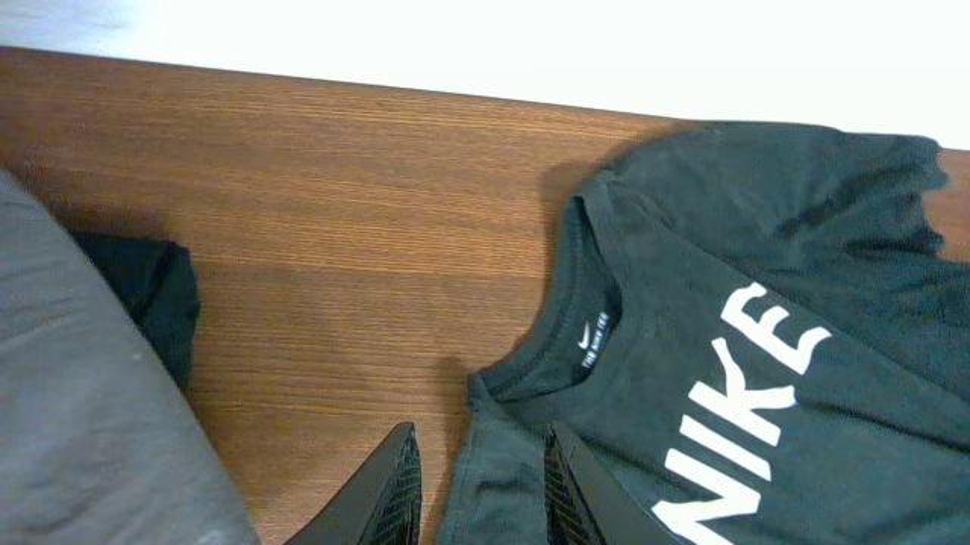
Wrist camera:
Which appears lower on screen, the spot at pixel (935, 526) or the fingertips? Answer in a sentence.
The spot at pixel (935, 526) is lower in the photo.
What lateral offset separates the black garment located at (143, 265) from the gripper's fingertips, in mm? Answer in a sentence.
Lining my fingers up with the black garment located at (143, 265) takes a sideways move of 207 mm left.
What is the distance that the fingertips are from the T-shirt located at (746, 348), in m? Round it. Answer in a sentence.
The Euclidean distance from the gripper fingertips to the T-shirt located at (746, 348) is 0.37 m.
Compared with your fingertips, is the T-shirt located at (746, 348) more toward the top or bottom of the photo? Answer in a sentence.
The T-shirt located at (746, 348) is nearer the top of the photo than the fingertips.
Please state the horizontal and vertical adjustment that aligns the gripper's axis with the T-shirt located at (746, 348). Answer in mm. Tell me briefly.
Move 212 mm right and 159 mm down.
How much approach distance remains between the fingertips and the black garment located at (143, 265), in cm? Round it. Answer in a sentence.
The axial distance from the jaws to the black garment located at (143, 265) is 20 cm.
